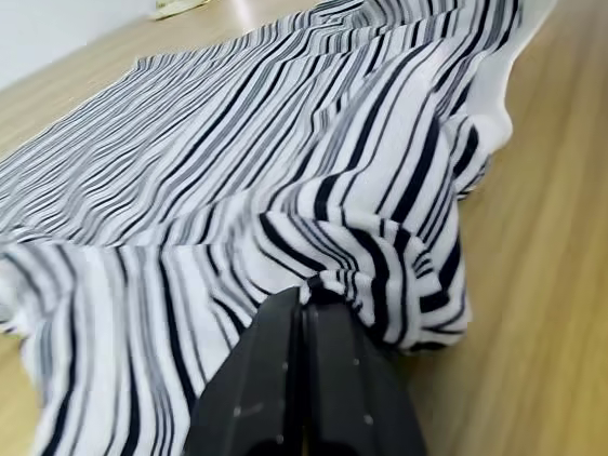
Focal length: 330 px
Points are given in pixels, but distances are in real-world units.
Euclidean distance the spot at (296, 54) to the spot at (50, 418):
31.3cm
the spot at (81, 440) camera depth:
10.4cm
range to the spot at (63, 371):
12.0cm
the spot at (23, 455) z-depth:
10.7cm
